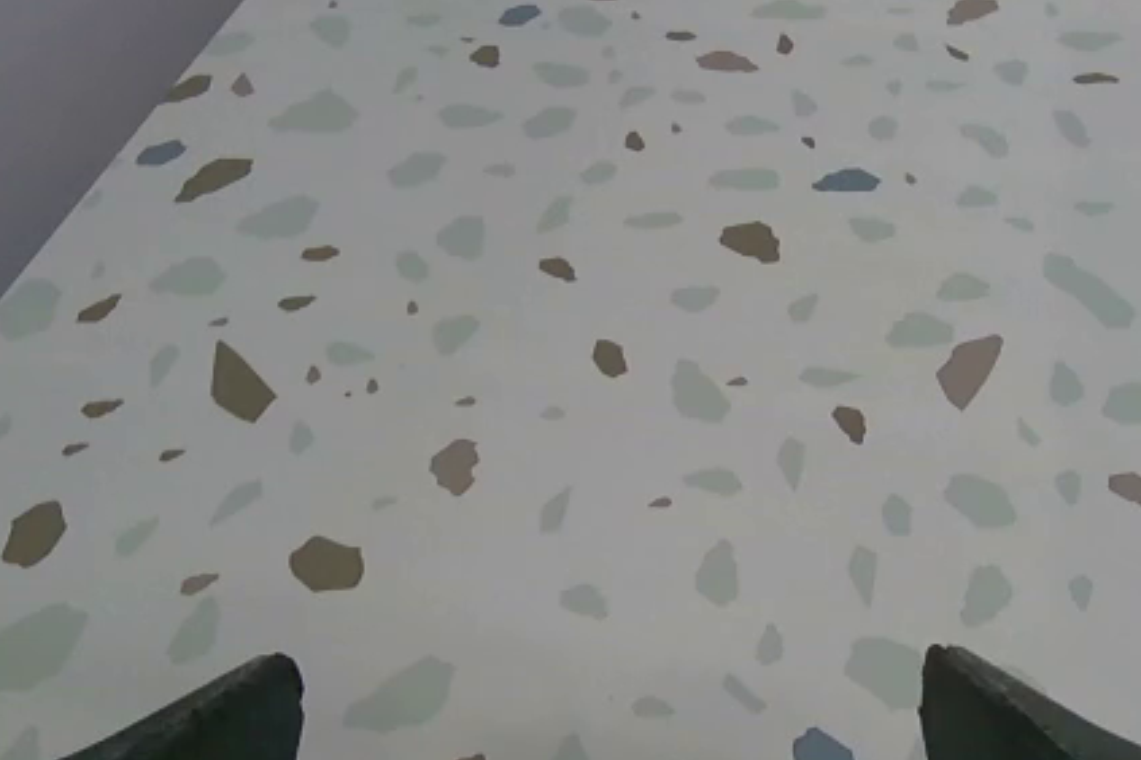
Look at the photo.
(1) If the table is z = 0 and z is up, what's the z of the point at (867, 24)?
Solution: Its height is 0.0 inches.
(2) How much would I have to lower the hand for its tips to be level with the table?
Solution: I'd estimate 2.8 inches.
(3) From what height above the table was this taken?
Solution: It's 8.1 inches up.
